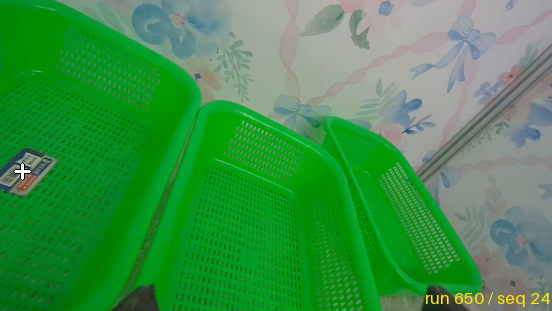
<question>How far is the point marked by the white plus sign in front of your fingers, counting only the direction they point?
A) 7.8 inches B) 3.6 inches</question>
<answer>A</answer>
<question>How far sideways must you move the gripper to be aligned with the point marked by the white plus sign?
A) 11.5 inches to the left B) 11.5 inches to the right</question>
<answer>A</answer>
